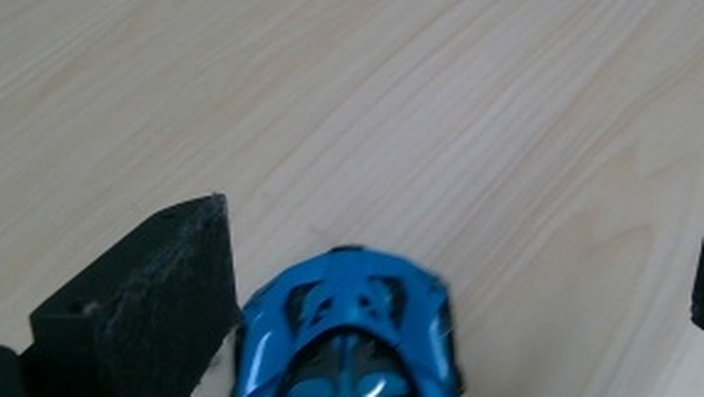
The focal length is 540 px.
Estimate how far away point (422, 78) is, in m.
0.248
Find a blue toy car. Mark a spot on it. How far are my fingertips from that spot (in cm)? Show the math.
Where the fingertips would meet: pixel (462, 219), depth ≈ 11.4 cm
Blue toy car: pixel (348, 388), depth ≈ 14.5 cm
Forward = object depth − fingertip depth = 14.5 − 11.4 = 3.1 cm
Right of the fingertips ≈ -2.8 cm
Down from the fingertips ≈ 4.8 cm
Straight-line distance = √(forward² + right² + down²) = √(3.1² + (-2.8)² + 4.8²) = 6.4 cm
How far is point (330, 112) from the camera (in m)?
0.239
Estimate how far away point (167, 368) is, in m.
0.073
